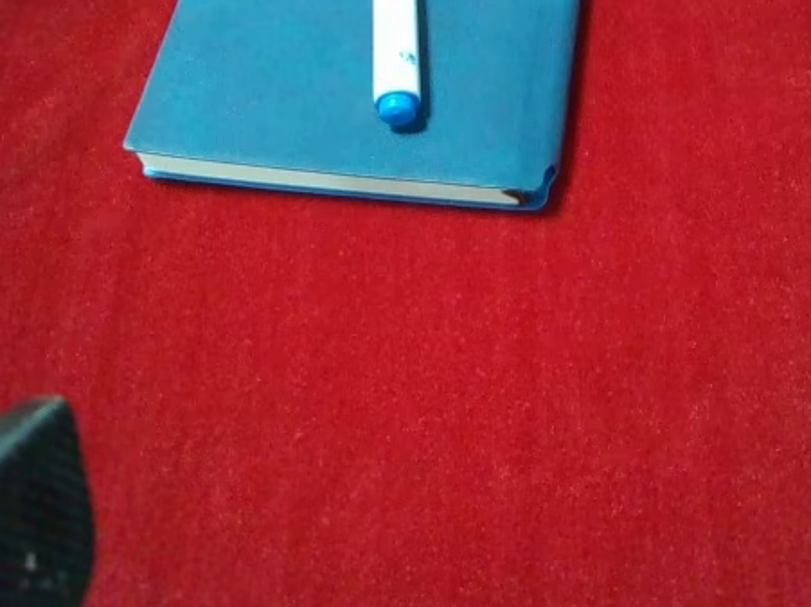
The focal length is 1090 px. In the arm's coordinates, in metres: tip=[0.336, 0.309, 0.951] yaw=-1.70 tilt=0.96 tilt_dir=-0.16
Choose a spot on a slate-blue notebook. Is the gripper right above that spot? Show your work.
Slate-blue notebook: at (256, 99)
Spot straight below the gripper: below the image
Offset right in the image ≈ -0.080 m
Offset up in the image ≈ 0.197 m
Image right, in the arm's axes = (cos(yaw), sin(yaw)) = (cos(-1.70), sin(-1.70)) = (-0.129, -0.992)
Image up, in the arm's axes = (-sin(yaw), cos(yaw)) = (0.992, -0.129)
Move = offset right * image right + offset up * image up = -0.080 * (-0.129, -0.992) + 0.197 * (0.992, -0.129) = (0.206, 0.054) m
Goal = tip + move = (0.336, 0.309) + (0.206, 0.054) = (0.542, 0.363) m
Distance to move = sqrt(0.206^2 + 0.054^2) = 0.213 m
Lined up (within 0.02 m)? 0.213 >= 0.02, so no
